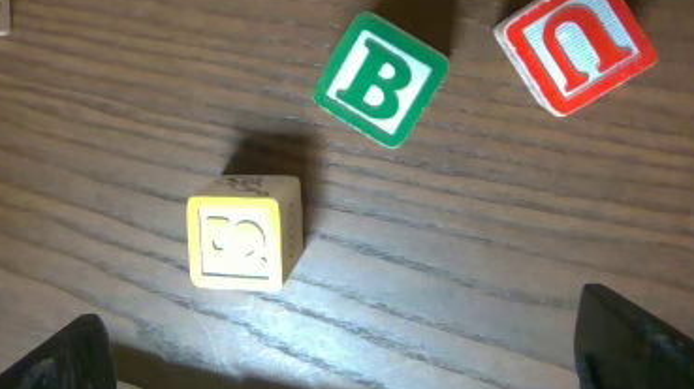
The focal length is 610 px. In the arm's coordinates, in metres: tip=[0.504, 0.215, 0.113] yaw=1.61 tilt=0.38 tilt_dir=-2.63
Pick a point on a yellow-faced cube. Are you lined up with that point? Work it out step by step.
Yellow-faced cube: at (243, 213)
Where the gripper would land: (386, 198)
Offset right in the image ≈ -0.041 m
Offset up in the image ≈ 0.000 m
Image right, in the arm's axes = (cos(yaw), sin(yaw)) = (cos(1.61), sin(1.61)) = (-0.039, 0.999)
Image up, in the arm's axes = (-sin(yaw), cos(yaw)) = (-0.999, -0.039)
Move = offset right × image right + offset up × image up = -0.041 × (-0.039, 0.999) + 0.000 × (-0.999, -0.039) = (0.002, -0.041) m
Goal = tip + move = (0.504, 0.215) + (0.002, -0.041) = (0.506, 0.174) m
Distance to move = √(0.002² + (-0.041)²) = 0.041 m
Lined up (within 0.02 m)? 0.041 ≥ 0.02, so no
